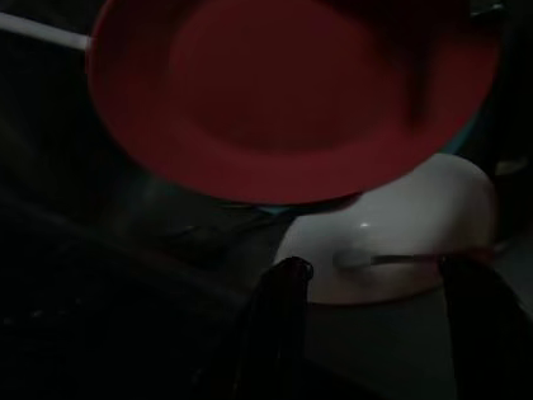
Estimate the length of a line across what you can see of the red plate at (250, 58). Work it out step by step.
Actual size ≈ 19.1 cm
Opposite edges: (86, 58), (498, 58)
Apparent size = 498 - 86 = 412 px
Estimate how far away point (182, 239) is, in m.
0.367
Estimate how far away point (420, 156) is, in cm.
31.9
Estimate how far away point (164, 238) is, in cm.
37.3
